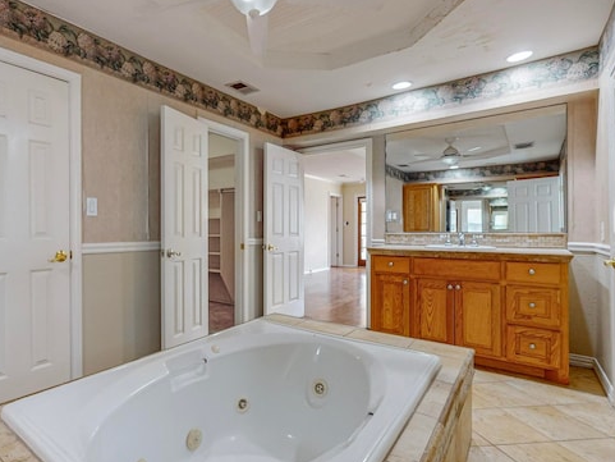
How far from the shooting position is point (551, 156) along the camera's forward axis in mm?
2684

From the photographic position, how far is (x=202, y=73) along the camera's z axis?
110 inches

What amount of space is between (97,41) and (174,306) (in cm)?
191

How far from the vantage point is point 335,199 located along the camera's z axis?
8.87 meters

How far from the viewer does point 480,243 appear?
3014 millimetres

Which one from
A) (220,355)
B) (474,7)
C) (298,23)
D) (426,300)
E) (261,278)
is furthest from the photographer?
(261,278)

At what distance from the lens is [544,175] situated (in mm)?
2737

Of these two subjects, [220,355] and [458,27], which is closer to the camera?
[220,355]

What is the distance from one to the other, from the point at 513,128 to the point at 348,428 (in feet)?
8.76

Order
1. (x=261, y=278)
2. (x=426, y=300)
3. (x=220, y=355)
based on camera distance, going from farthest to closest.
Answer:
1. (x=261, y=278)
2. (x=426, y=300)
3. (x=220, y=355)

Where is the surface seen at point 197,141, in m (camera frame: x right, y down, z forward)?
(-0.91, -0.74, 2.81)

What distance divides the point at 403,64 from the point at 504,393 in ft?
7.77

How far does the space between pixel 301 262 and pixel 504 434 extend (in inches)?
103

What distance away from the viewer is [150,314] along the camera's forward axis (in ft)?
8.48

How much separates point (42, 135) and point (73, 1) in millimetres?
770

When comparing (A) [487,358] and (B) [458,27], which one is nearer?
(B) [458,27]

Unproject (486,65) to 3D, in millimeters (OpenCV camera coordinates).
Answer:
(1359, -1255, 2619)

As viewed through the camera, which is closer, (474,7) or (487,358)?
(474,7)

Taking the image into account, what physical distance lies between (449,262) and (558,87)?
146cm

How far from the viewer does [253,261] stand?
361cm

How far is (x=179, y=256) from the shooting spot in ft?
8.63

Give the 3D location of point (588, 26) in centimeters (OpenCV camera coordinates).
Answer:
(172, -125, 212)

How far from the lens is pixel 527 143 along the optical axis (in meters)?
2.80
